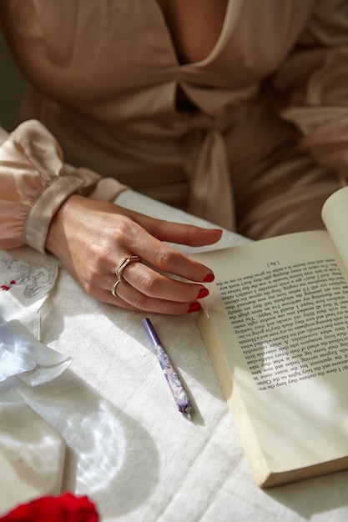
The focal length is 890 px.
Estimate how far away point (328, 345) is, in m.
0.847
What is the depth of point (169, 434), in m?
0.805
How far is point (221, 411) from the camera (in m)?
0.825
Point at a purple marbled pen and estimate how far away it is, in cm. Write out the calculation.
Location: (168, 370)
Edge pixels: (144, 318), (189, 414)
Size in pixels = sqrt((189 - 144)^2 + (414 - 318)^2) = 106 px
Real size ≈ 10.0 cm
Depth = focal length * real size / size in pixels = 890 * 10.0 / 106 = 84.0 cm
